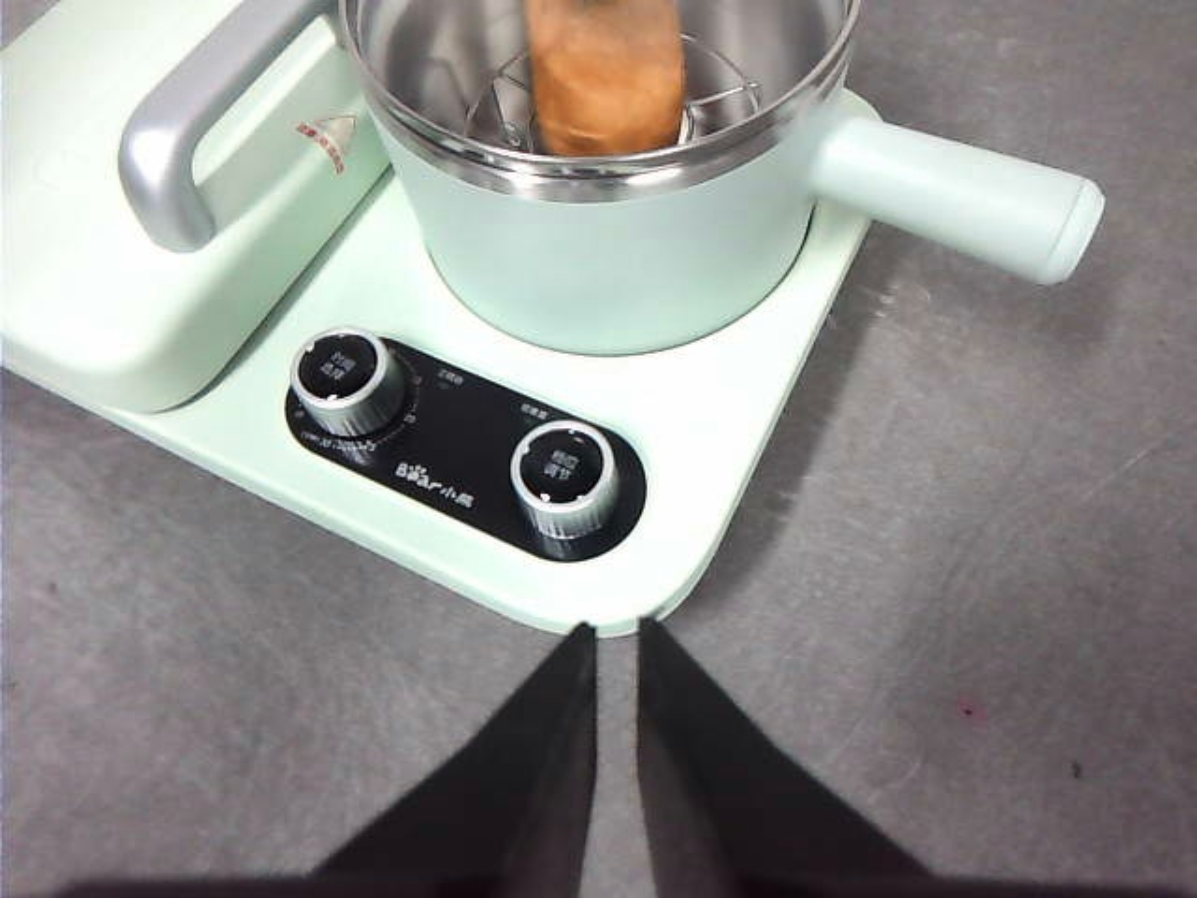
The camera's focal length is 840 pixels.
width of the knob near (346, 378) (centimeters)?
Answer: It's about 3.2 centimeters across.
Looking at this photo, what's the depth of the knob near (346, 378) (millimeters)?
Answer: Roughly 282 millimeters.
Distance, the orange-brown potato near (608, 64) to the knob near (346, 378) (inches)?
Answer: The distance is about 5.1 inches.
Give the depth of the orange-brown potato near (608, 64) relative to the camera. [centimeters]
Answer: 25.6 centimeters.
